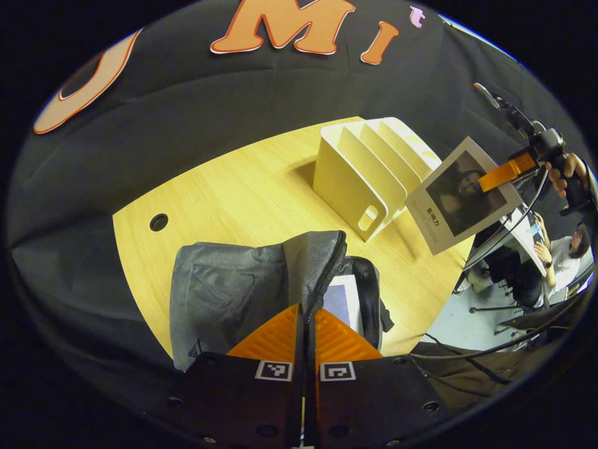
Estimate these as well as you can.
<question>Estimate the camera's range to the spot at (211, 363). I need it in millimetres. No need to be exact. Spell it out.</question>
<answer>fifty-nine millimetres</answer>
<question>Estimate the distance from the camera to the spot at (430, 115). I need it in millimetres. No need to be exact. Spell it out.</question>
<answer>seven hundred fifty-one millimetres</answer>
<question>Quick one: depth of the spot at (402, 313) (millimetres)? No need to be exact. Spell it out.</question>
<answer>three hundred fifty-seven millimetres</answer>
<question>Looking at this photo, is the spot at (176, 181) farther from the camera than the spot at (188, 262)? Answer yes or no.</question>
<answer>yes</answer>
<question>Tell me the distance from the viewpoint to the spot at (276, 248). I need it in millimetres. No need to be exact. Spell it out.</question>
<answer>three hundred ninety-nine millimetres</answer>
